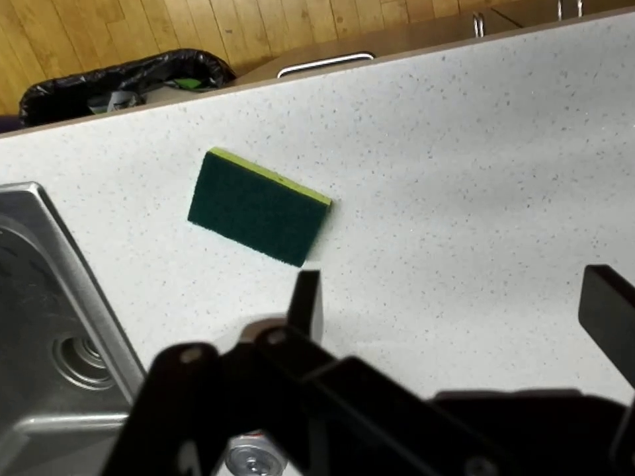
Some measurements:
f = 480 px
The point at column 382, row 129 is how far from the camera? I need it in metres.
Maybe 0.377 m.

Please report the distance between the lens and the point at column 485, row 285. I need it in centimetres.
It's roughly 42.4 cm from the lens.

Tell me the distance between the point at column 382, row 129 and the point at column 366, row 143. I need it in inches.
I get 0.7 in.

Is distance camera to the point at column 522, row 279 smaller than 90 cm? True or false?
True

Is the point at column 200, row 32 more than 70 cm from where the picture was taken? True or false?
True

